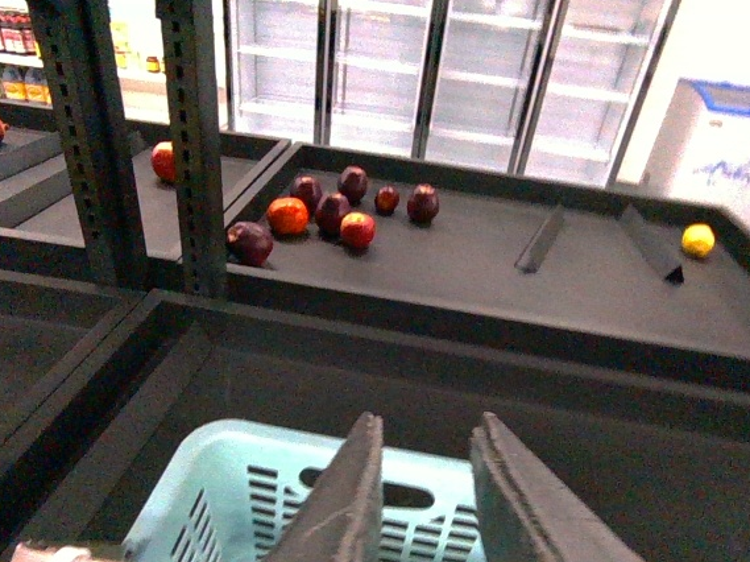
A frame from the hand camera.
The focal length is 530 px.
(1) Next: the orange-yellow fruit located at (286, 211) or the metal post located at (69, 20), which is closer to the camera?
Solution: The metal post.
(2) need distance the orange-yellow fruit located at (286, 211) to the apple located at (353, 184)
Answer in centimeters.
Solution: 23.1 centimeters.
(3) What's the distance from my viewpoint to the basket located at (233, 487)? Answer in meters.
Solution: 0.438 meters.
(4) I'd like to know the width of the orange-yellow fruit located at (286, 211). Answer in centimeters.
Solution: 9.2 centimeters.
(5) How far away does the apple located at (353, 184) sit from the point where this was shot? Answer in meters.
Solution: 1.300 meters.
